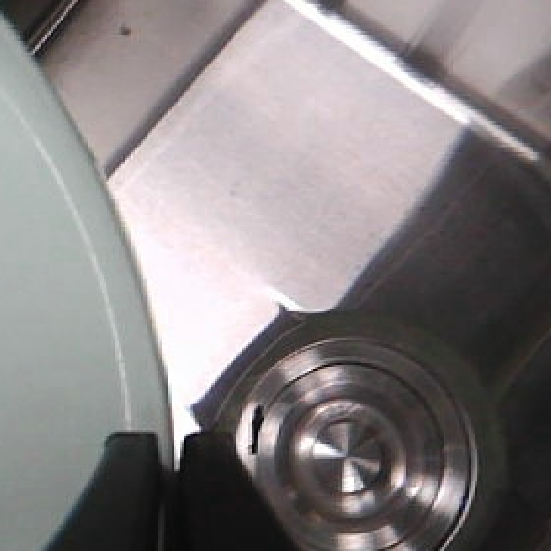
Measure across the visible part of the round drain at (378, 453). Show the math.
Actual size ≈ 12.1 cm
Edge pixels: (279, 340), (461, 548)
Size in pixels = √((461 - 279)² + (548 - 340)²) = 276 px
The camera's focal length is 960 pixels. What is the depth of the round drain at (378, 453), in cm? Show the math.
Distance from the camera = focal length · actual size / size in pixels = 960 · 12.1 / 276 = 42.1 cm
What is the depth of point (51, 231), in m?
0.13
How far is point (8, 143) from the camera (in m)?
0.14
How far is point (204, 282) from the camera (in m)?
0.48
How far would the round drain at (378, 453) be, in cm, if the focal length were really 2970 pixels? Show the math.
Distance from the camera = focal length · actual size / size in pixels = 2970 · 12.1 / 276 = 130.2 cm
